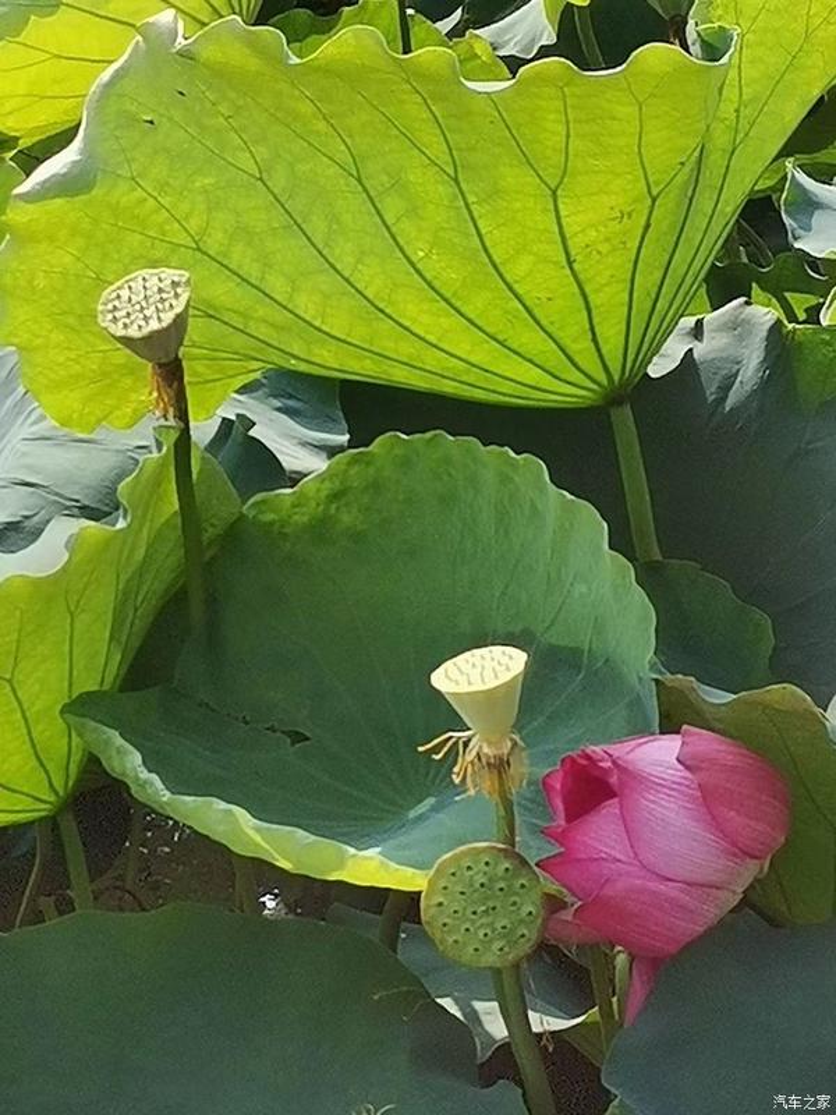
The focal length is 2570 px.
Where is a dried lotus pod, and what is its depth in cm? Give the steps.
Location: (148, 314)
Edge pixels: (141, 358), (156, 268)
Apparent span = sqrt((156 - 141)**2 + (358 - 268)**2) = 91 px
Real span ~ 6.2 cm
Distance from the camera = focal length * real span / apparent span = 2570 * 6.2 / 91 = 175.1 cm
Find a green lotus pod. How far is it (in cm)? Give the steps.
Location: (484, 906)
Edge pixels: (454, 850), (516, 963)
Apparent span = sqrt((516 - 454)**2 + (963 - 850)**2) = 129 px
Real span ~ 7.7 cm
Distance from the camera = focal length * real span / apparent span = 2570 * 7.7 / 129 = 153.4 cm
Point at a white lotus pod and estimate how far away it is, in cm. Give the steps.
Location: (484, 689)
Edge pixels: (467, 651), (506, 739)
Apparent span = sqrt((506 - 467)**2 + (739 - 651)**2) = 96 px
Real span ~ 5.7 cm
Distance from the camera = focal length * real span / apparent span = 2570 * 5.7 / 96 = 152.6 cm
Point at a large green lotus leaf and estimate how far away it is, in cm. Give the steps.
Location: (374, 655)
Edge pixels: (140, 797), (604, 534)
Apparent span = sqrt((604 - 140)**2 + (797 - 534)**2) = 533 px
Real span ~ 38.8 cm
Distance from the camera = focal length * real span / apparent span = 2570 * 38.8 / 533 = 187.1 cm
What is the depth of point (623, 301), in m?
1.936
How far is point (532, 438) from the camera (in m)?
2.202
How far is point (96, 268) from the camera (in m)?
1.917
